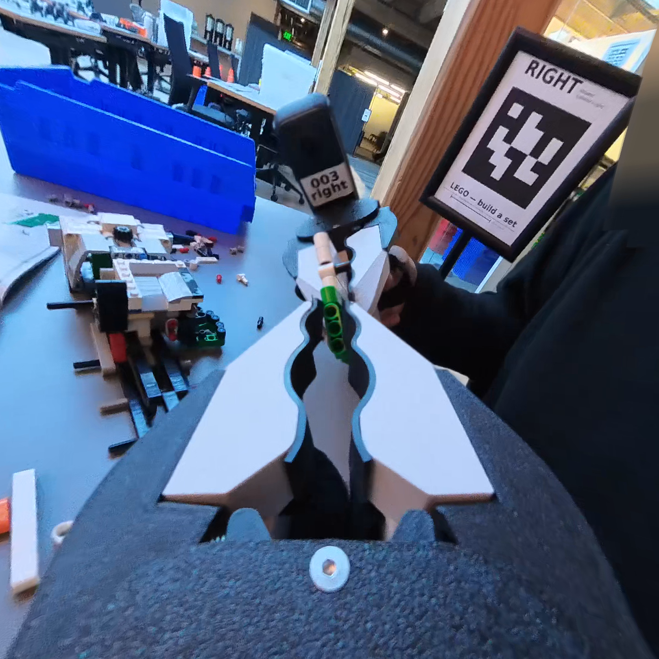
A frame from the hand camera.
Query: the camera and the blue bin seen at (122, 153) less than 30 inches apart?
Result: yes
Query: the camera and the green beam seen at (334, 328) less than 10 inches apart?
Result: yes
Query: the camera and the grey table seen at (8, 394) less than 3.6 inches apart?
Result: no
Query: the camera and the white beam seen at (325, 258) less than 4.5 inches apart?
Result: no
